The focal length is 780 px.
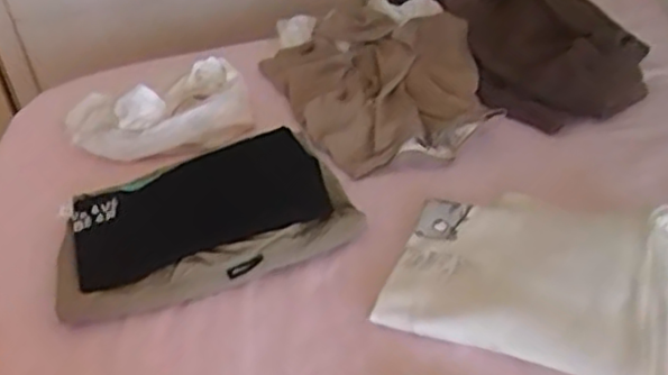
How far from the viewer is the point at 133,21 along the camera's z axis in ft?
4.75

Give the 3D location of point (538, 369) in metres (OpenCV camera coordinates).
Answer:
(0.161, 0.144, 0.631)

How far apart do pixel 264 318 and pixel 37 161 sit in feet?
1.29

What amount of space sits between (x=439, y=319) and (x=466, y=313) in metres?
0.02

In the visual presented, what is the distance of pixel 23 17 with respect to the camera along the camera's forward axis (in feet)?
4.71

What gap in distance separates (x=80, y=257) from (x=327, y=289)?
26.0 cm

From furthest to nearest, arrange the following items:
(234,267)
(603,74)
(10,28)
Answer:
(10,28)
(603,74)
(234,267)

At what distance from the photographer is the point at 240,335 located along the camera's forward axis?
703 millimetres

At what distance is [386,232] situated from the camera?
783mm

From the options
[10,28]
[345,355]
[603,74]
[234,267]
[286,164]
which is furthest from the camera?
[10,28]

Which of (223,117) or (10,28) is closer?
(223,117)

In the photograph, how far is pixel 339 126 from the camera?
36.06 inches

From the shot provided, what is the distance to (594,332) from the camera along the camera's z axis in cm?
64.7

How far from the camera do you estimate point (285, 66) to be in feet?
3.33

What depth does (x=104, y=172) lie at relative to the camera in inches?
36.22

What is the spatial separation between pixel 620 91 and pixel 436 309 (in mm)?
425

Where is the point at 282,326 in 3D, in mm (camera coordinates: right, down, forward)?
(-47, 125, 706)

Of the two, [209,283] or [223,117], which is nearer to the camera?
[209,283]

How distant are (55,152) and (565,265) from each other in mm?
600

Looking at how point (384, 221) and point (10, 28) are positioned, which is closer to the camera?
point (384, 221)

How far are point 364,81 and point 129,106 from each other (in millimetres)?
301

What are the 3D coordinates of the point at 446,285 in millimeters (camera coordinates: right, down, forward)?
(99, 86, 697)

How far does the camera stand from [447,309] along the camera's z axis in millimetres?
670
